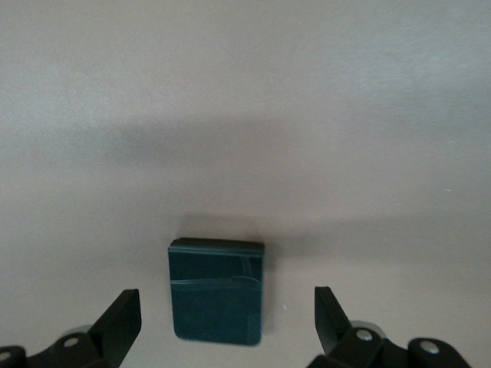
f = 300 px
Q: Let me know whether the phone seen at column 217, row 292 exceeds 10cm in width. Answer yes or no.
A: no
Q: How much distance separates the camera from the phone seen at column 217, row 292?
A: about 22.4cm
